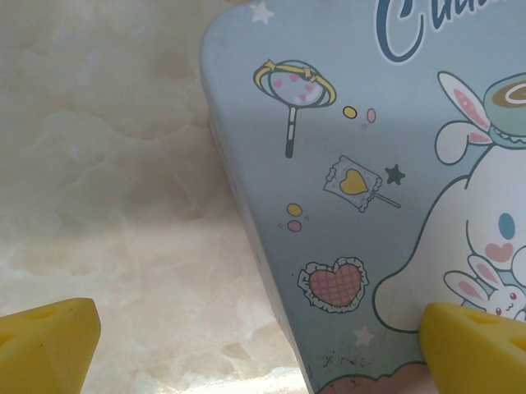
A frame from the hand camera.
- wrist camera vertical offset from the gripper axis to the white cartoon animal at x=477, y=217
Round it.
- A correction of 3 cm up.
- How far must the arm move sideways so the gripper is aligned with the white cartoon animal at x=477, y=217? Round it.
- It's 6 cm to the right.
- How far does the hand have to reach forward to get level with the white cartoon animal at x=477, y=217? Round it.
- Around 1 cm to go.
